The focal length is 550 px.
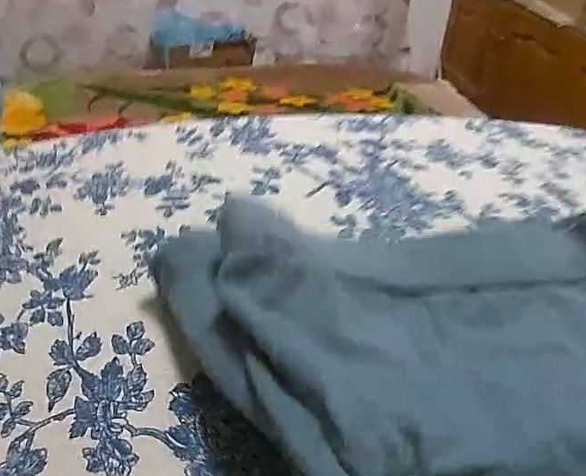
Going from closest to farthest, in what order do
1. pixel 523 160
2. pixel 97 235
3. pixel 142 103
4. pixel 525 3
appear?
pixel 97 235 → pixel 523 160 → pixel 142 103 → pixel 525 3

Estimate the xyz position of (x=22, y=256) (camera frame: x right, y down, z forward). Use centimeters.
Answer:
(-13.2, 0.3, 24.9)

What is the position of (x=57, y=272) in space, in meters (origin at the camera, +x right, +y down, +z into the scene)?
(-0.108, 0.011, 0.239)

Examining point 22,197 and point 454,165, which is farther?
point 454,165

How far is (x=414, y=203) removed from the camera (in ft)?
1.025

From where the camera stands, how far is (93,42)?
182.7cm

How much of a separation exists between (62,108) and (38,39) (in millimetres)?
860

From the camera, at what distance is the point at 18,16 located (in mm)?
1685

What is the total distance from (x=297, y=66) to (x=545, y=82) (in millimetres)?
828

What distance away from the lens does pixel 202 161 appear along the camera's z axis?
33.6 cm

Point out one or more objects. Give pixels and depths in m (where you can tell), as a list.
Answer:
- teal pants (451, 356)
- floral bedspread (37, 411): 0.174 m

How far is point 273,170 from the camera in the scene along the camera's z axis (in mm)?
332

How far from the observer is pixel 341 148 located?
36.5 centimetres

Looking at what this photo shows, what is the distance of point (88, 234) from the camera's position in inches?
10.41

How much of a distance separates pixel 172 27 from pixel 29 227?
5.782 feet

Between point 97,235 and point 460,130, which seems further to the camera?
point 460,130

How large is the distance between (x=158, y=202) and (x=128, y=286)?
71 millimetres

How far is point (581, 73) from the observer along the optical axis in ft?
4.988
